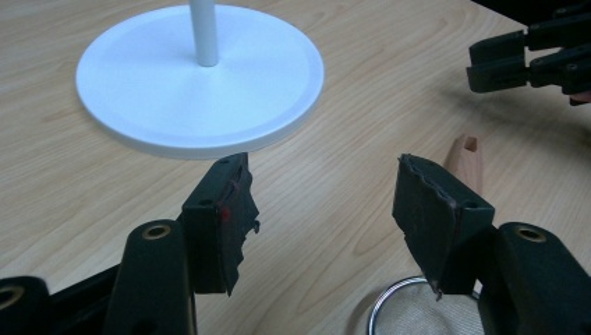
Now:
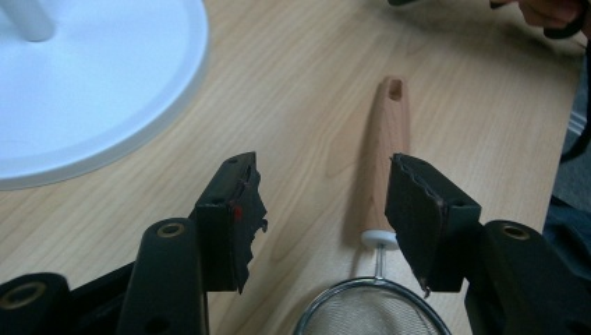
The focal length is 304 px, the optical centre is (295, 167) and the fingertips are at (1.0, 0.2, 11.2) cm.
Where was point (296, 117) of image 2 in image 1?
[384, 151]
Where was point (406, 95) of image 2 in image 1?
[480, 150]
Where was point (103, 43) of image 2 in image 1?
[249, 74]
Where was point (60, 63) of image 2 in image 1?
[218, 82]
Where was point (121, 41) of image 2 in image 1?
[262, 74]
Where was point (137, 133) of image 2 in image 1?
[262, 137]
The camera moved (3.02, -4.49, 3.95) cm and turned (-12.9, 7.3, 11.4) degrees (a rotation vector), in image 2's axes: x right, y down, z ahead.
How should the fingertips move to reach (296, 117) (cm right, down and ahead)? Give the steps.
Match in image 1: (384, 151)
Lens distortion: small
Corrected for the turn = (384, 151) rotated by (12.9, -7.3, -11.4) degrees = (334, 68)
Shift in y = 68 - 117 = -49 px
Pixels from centre = 68 - 167 = -99 px
Depth = (focal length * move down - pixels from centre * move ahead) / shift = (304 * (-4.49) - (-99) * 3.95) / (-49) = (-1364.96 - (-391.05)) / (-49) = -973.91 / (-49) = 19.9 cm
Right of the camera = (x - centre x) * depth / focal length = (296 - 295) * 19.9 / 304 = 0.1 cm
Down from the camera = (y - centre y) * depth / focal length = (117 - 167) * 19.9 / 304 = -3.3 cm
From the fingertips = (right, down, depth) - fingertips = (0.1, -3.3, 19.9) - (1.0, 0.2, 11.2) = (-0.9, -3.5, 8.7) cm
Between the fingers? no
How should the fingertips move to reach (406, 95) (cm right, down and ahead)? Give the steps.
Match in image 1: (480, 150)
Lens distortion: small
Corrected for the turn = (480, 150) rotated by (12.9, -7.3, -11.4) degrees = (425, 50)
Shift in y = 50 - 95 = -45 px
Pixels from centre = 50 - 167 = -117 px
Depth = (focal length * move down - pixels from centre * move ahead) / shift = (304 * (-4.49) - (-117) * 3.95) / (-45) = (-1364.96 - (-462.15)) / (-45) = -902.81 / (-45) = 20.1 cm
Right of the camera = (x - centre x) * depth / focal length = (406 - 295) * 20.1 / 304 = 7.3 cm
Down from the camera = (y - centre y) * depth / focal length = (95 - 167) * 20.1 / 304 = -4.8 cm
From the fingertips = (right, down, depth) - fingertips = (7.3, -4.8, 20.1) - (1.0, 0.2, 11.2) = (6.3, -5.0, 8.9) cm
Between the fingers? no
